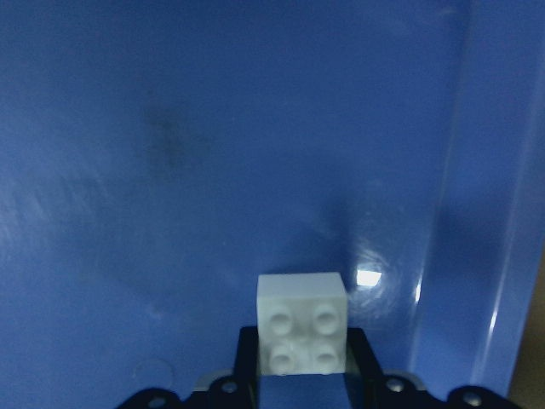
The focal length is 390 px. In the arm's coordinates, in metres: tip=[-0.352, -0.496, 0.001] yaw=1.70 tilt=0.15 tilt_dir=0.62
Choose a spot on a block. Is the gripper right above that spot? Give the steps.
Block: at (301, 307)
Going straight down, the gripper lands at: (305, 347)
Error right in the image ≈ -0.004 m
Error up in the image ≈ 0.027 m
Image right, in the arm's axes = (cos(yaw), sin(yaw)) = (cos(1.70), sin(1.70)) = (-0.129, 0.992)
Image up, in the arm's axes = (-sin(yaw), cos(yaw)) = (-0.992, -0.129)
Move = error right × image right + error up × image up = -0.004 × (-0.129, 0.992) + 0.027 × (-0.992, -0.129) = (-0.026, -0.007) m
Goal = tip + move = (-0.352, -0.496) + (-0.026, -0.007) = (-0.378, -0.503) m
Distance to move = √((-0.026)² + (-0.007)²) = 0.027 m
Lined up (within 0.02 m)? 0.027 ≥ 0.02, so no
